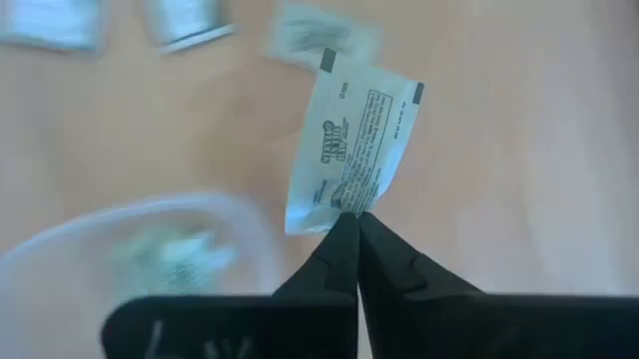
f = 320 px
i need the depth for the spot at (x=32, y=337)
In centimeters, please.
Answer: Depth: 21.2 cm.
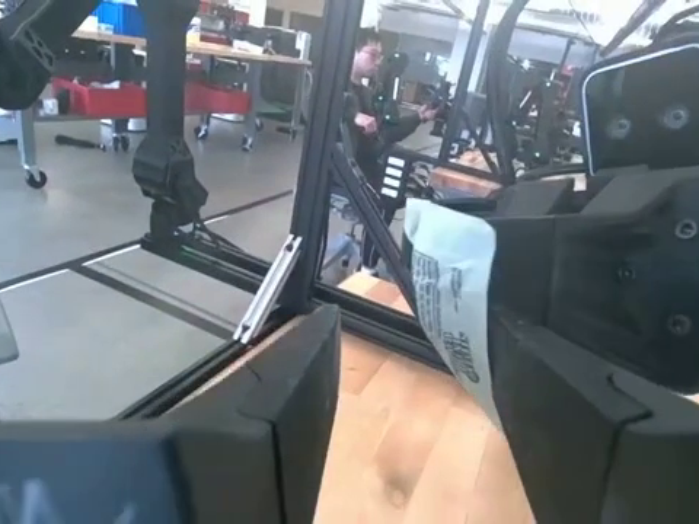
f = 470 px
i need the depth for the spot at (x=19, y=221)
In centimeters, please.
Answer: Depth: 275.1 cm.
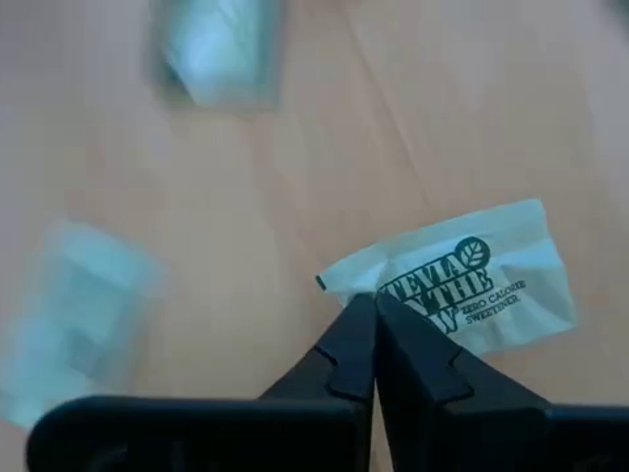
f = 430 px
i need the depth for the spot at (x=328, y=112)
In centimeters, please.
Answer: Depth: 13.7 cm.
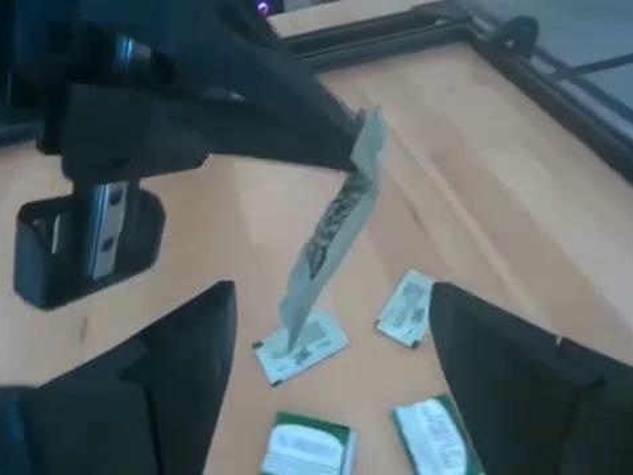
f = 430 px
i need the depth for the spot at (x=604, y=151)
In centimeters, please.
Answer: Depth: 41.3 cm.
